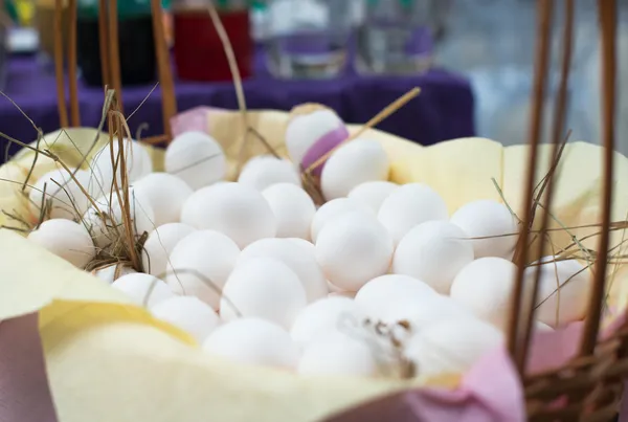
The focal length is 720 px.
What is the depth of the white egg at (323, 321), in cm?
37.2
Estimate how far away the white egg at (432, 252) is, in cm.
43.2
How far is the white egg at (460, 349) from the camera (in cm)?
31.8
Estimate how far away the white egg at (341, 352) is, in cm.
31.8
